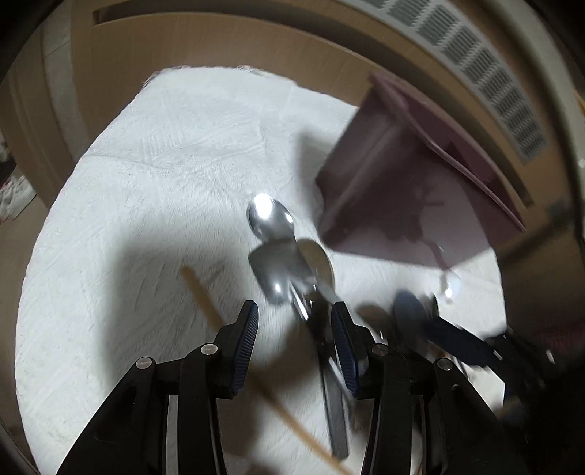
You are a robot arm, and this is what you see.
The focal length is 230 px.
Which one is more distant from the lens: the white cloth at pixel (x=153, y=175) or the blue spoon at pixel (x=409, y=311)?
=> The blue spoon, it's more distant.
I'd like the distance from the camera to the metal spatula at pixel (x=277, y=266). Roughly is fine.
=> The metal spatula at pixel (x=277, y=266) sits about 14 centimeters away.
The steel spoon at pixel (x=270, y=217) is how far from the camera? Roughly is fine.
=> The camera is 15 centimeters from the steel spoon at pixel (x=270, y=217).
Find the real distance, not the image one, between the metal spatula at pixel (x=277, y=266) and the blue spoon at pixel (x=409, y=311). Roughly is fine.
=> My estimate is 11 centimeters.
How far do you reckon the white cloth at pixel (x=153, y=175) is from the spot at (x=179, y=285)? Roughly is fine.
=> I get 8 centimeters.
Do you think the spot at (x=244, y=360) or the spot at (x=144, y=140) is closer to the camera?
=> The spot at (x=244, y=360) is closest.
depth from camera for the spot at (x=167, y=166)
Roughly is fine.
=> The depth is 14 centimeters.
what depth is the spot at (x=318, y=235) at
Roughly is fine.
=> Estimated at 16 centimeters.
